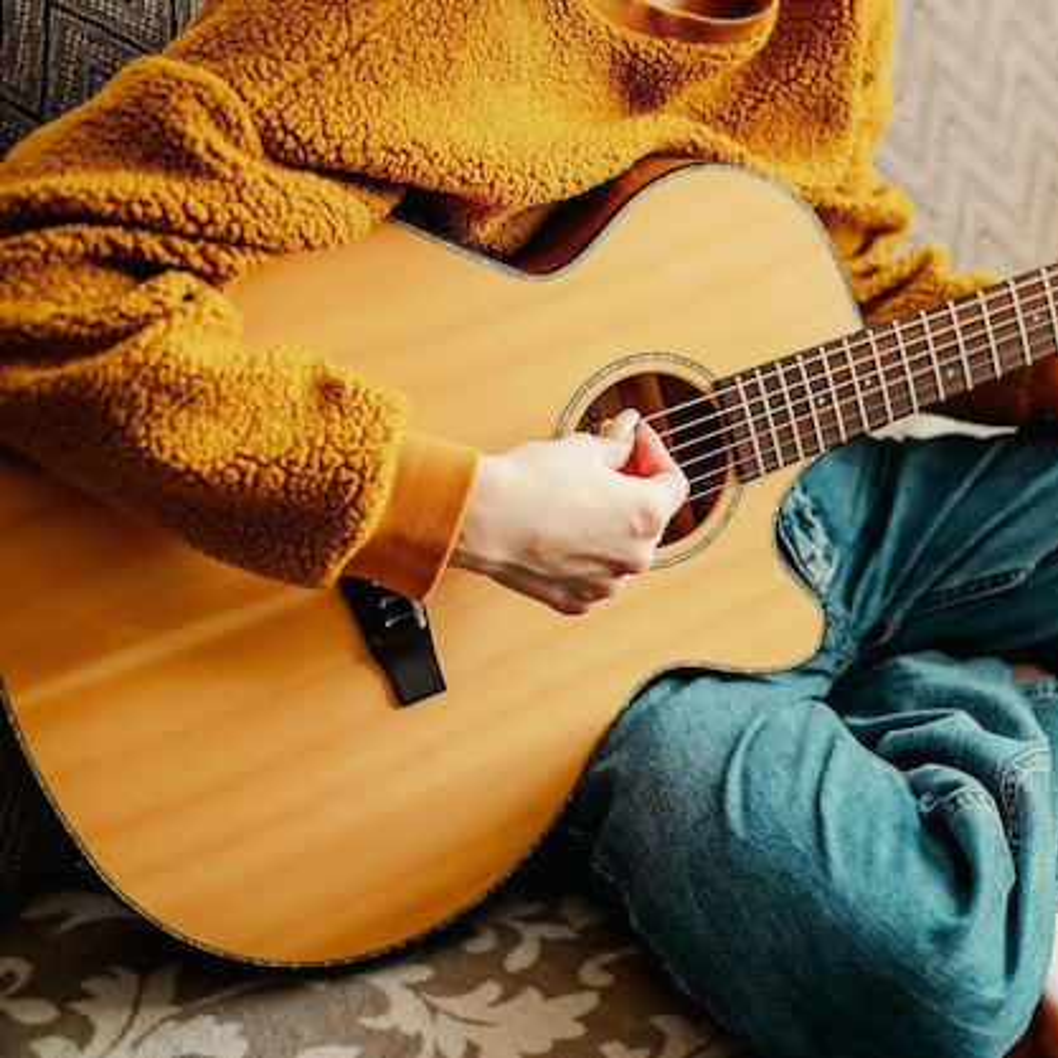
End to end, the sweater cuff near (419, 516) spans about 8 cm.
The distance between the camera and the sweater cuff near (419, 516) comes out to 116 cm.
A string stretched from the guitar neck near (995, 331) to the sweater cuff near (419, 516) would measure 40 cm.
